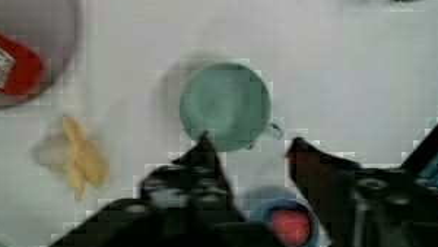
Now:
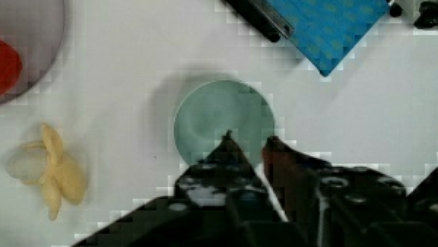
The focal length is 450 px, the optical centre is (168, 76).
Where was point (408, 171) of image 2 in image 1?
[399, 135]
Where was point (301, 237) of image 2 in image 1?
on the gripper
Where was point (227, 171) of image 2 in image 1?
on the gripper
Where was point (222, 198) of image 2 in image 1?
on the gripper
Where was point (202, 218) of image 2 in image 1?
on the gripper
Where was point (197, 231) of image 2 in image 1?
on the gripper
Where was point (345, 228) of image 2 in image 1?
on the gripper
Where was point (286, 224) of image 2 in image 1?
on the gripper
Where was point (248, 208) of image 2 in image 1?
on the gripper
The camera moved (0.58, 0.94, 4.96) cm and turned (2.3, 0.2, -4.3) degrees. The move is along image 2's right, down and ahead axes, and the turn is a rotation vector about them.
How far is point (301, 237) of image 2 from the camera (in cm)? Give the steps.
Same point in image 1: it moves with the camera, so can't triangulate
Depth ≈ 8.9 cm
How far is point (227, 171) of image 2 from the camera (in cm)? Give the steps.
Same point in image 1: it moves with the camera, so can't triangulate
Depth ≈ 13.2 cm
